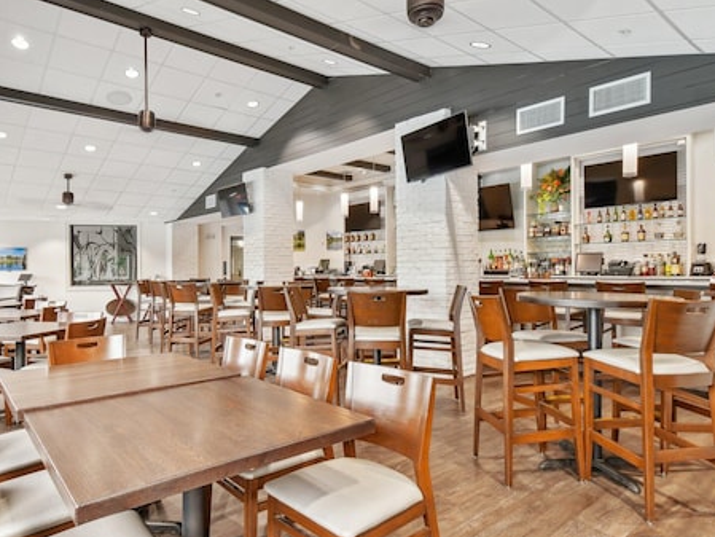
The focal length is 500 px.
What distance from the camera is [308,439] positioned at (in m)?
1.34

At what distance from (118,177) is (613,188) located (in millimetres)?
8765

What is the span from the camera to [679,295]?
162 inches

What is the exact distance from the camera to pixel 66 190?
31.5 feet

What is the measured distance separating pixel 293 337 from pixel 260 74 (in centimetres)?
425

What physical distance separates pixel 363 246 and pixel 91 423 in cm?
993

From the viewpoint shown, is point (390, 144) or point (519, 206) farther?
point (519, 206)

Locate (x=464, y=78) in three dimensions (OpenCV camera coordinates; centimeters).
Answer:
(115, -206, 544)

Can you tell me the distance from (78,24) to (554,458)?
245 inches

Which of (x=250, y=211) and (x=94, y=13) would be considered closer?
(x=94, y=13)

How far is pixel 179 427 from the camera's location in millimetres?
1415

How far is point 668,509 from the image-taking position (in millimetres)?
2488

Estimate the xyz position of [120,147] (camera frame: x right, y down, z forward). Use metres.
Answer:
(-4.19, -2.13, 8.47)

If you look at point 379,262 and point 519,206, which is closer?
point 519,206

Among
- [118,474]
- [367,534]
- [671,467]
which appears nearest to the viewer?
[118,474]

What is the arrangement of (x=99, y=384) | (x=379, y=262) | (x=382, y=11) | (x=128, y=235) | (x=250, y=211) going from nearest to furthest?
(x=99, y=384), (x=382, y=11), (x=250, y=211), (x=379, y=262), (x=128, y=235)

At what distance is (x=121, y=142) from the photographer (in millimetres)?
8338

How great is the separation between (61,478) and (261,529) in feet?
4.59

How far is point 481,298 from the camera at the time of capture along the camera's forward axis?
3158mm

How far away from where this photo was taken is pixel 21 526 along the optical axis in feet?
4.50

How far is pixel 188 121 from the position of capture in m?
7.96

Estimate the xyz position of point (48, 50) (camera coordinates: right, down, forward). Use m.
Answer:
(-3.74, -2.64, 5.74)

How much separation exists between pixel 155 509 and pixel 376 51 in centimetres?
446
